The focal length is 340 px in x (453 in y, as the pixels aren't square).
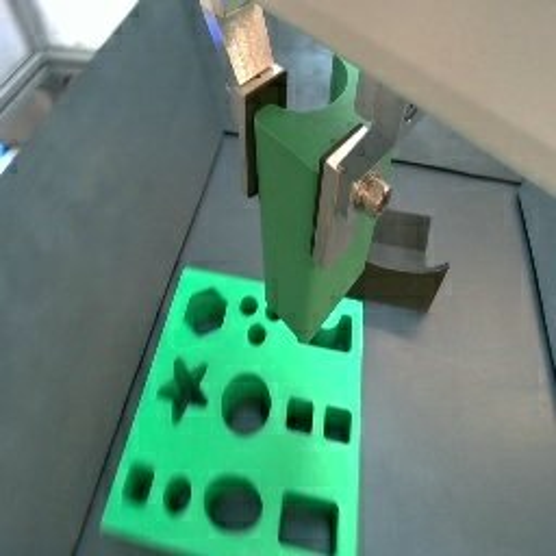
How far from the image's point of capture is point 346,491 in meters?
0.315

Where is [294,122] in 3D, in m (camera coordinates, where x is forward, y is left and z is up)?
(0.126, -0.008, 0.044)

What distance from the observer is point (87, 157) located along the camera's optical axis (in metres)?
0.395

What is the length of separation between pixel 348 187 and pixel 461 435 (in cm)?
37.1

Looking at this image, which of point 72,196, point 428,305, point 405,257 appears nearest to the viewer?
point 72,196

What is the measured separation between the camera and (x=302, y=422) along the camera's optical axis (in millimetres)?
382

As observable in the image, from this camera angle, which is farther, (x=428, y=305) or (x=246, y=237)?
(x=246, y=237)

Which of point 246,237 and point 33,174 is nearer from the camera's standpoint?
point 33,174

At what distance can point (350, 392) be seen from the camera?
358 mm

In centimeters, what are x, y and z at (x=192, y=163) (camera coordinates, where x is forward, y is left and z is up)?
(55.4, 12.9, 14.2)

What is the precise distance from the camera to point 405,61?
0.064 m

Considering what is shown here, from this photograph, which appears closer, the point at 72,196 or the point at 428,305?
the point at 72,196

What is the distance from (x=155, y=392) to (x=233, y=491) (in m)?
0.114

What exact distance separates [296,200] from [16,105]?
0.904 meters

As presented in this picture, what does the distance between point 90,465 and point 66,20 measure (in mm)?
836

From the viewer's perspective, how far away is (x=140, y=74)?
1.547 feet

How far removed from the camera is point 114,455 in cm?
38.0

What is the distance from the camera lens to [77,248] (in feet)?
1.234

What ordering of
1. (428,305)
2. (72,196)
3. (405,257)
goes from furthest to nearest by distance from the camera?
(405,257), (428,305), (72,196)

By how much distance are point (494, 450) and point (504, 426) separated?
0.093ft

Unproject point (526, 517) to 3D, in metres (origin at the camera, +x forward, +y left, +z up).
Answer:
(0.345, -0.261, -0.182)

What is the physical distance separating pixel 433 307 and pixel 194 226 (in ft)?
1.189

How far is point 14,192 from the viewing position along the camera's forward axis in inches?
12.99
